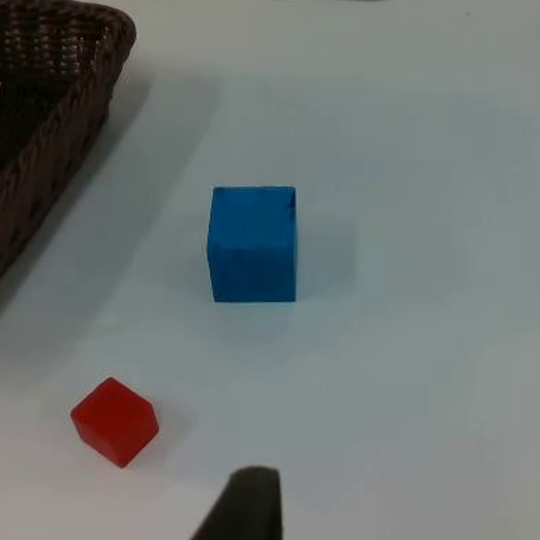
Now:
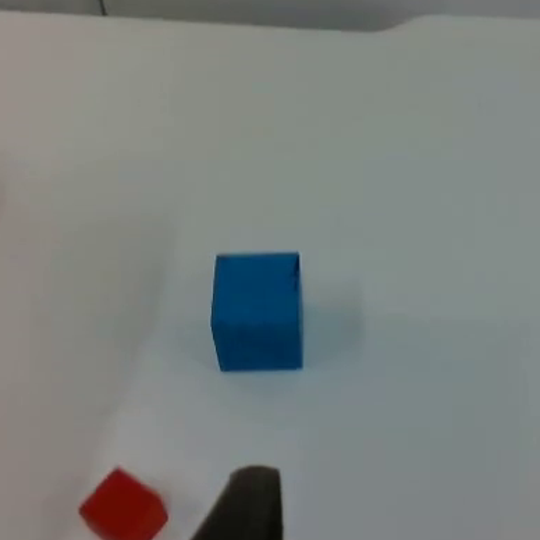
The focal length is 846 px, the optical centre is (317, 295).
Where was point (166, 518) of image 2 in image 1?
[157, 429]
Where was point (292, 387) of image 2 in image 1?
[284, 319]
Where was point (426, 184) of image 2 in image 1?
[421, 139]
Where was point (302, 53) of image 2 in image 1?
[304, 18]
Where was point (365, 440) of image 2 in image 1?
[353, 367]
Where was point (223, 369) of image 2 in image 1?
[216, 297]
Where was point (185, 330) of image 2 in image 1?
[181, 263]
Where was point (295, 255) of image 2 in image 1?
[292, 189]
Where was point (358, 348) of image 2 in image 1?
[349, 285]
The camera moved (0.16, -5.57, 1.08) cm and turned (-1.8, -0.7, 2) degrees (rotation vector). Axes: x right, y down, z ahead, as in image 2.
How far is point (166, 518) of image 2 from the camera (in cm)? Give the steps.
Same point in image 1: (157, 429)
Lens distortion: small
Without the rotation = (157, 429) rotated by (1.8, 0.7, -2) degrees = (173, 407)
Shift in y = 407 - 518 = -111 px
Pixels from centre = 407 - 295 = 112 px
Depth = (focal length * move down - pixels from centre * move ahead) / shift = (846 * (-5.57) - 112 * 1.08) / (-111) = (-4712.22 - 120.96) / (-111) = -4833.18 / (-111) = 43.5 cm
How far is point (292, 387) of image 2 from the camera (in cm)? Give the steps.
Same point in image 1: (284, 319)
Lens distortion: small
Without the rotation = (284, 319) rotated by (1.8, 0.7, -2) degrees = (295, 293)
Shift in y = 293 - 387 = -94 px
Pixels from centre = 293 - 295 = -2 px
Depth = (focal length * move down - pixels from centre * move ahead) / shift = (846 * (-5.57) - (-2) * 1.08) / (-94) = (-4712.22 - (-2.16)) / (-94) = -4710.06 / (-94) = 50.1 cm
